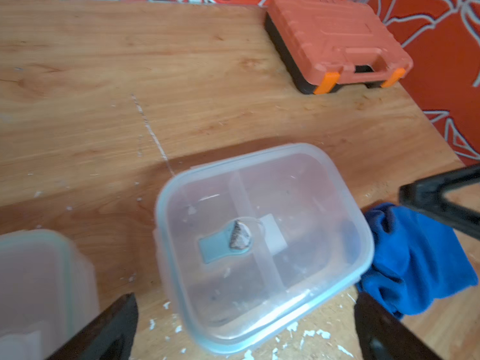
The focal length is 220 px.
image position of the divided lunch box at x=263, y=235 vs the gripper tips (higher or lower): higher
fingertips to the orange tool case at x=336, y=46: 0.165 metres to the right, then 0.115 metres up, then 0.375 metres forward
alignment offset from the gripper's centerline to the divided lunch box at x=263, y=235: 0.026 metres to the right, then 0.084 metres down
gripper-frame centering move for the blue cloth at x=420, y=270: 0.214 metres to the right, then 0.119 metres down
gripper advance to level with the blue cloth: 0.124 metres
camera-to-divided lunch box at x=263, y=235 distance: 0.261 metres
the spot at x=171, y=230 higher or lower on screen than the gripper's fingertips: higher
